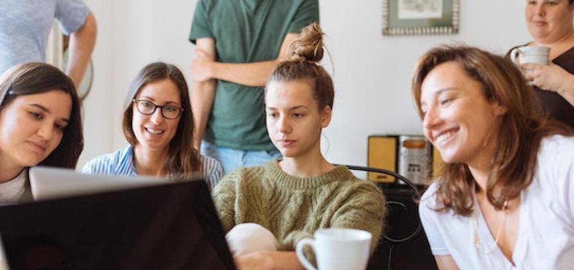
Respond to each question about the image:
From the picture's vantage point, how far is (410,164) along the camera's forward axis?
9.48ft

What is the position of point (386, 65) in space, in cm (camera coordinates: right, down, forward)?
(52, -36, 322)

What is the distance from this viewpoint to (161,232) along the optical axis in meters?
0.82

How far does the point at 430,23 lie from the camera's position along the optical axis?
3151mm

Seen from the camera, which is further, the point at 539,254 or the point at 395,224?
the point at 395,224

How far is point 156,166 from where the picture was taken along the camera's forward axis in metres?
2.00

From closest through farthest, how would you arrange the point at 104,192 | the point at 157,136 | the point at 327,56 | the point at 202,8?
the point at 104,192, the point at 157,136, the point at 202,8, the point at 327,56

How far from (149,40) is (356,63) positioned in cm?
125

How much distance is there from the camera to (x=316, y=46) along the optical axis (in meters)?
1.76

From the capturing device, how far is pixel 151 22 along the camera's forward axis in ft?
11.8

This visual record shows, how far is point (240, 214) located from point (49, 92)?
25.2 inches

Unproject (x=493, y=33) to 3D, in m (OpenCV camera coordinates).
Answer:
(1.03, -0.51, 3.08)

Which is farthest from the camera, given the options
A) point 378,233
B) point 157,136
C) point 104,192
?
point 157,136

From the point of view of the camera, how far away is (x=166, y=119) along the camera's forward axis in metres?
1.92

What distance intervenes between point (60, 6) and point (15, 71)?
28.0 inches

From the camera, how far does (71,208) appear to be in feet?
2.49

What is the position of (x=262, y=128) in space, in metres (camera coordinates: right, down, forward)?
(-0.09, -0.02, 2.35)

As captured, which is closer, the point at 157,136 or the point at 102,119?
the point at 157,136

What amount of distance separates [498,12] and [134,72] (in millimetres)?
2054

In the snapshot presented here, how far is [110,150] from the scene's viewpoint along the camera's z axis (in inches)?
144

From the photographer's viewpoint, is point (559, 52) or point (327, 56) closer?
point (559, 52)

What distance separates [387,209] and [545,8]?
1.02m

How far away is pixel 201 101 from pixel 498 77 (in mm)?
1410
